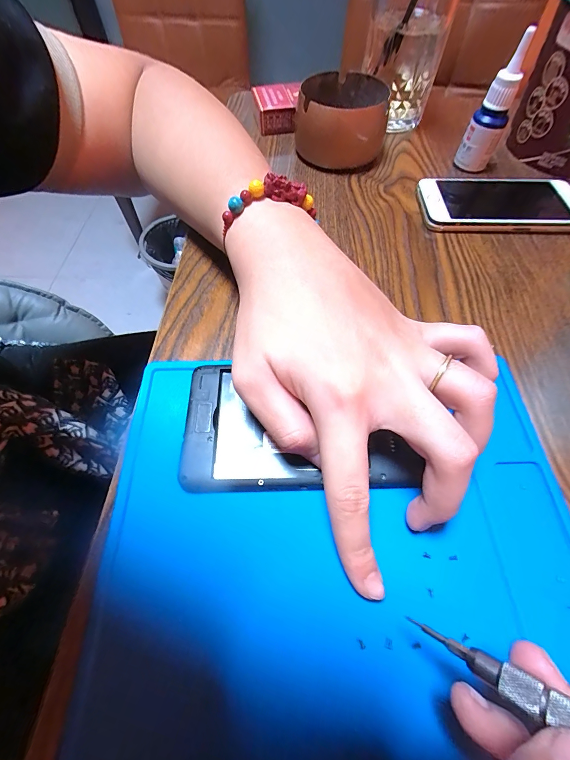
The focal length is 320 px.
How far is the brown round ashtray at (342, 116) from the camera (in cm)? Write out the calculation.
Edge pixels: (337, 71), (337, 172)
Physical size ≈ 9.8 cm
Size in pixels = 172 - 71 = 101 px
Distance = focal length * physical size / size in pixels = 320 * 9.8 / 101 = 31.0 cm
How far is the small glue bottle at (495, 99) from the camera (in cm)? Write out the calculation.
Edge pixels: (531, 25), (466, 172)
Physical size ≈ 14.0 cm
Size in pixels = sqrt((531 - 466)^2 + (172 - 25)^2) = 161 px
Distance = focal length * physical size / size in pixels = 320 * 14.0 / 161 = 27.8 cm
